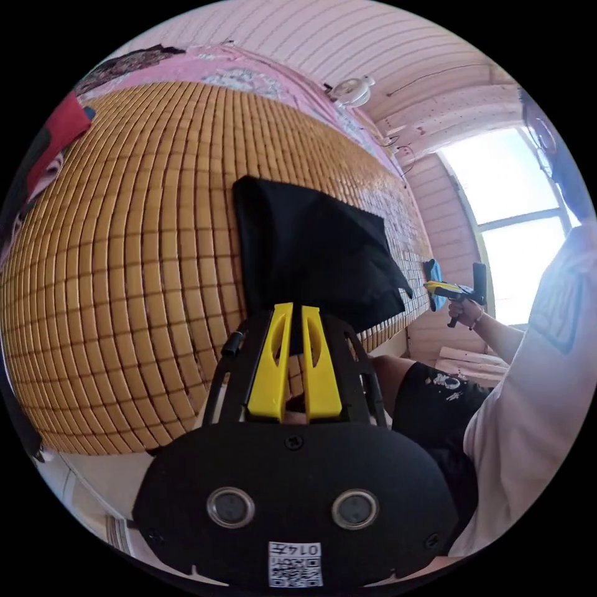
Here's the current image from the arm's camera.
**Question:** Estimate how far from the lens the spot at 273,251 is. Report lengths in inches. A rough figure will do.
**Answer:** 10 inches

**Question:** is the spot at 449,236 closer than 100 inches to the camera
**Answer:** Yes

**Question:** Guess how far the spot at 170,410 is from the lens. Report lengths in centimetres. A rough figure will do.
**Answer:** 15 centimetres

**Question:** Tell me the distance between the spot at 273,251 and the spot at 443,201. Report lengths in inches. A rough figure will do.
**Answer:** 72 inches

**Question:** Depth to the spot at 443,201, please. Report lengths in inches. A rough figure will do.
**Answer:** 44 inches

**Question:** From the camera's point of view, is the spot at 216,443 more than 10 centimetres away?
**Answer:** No

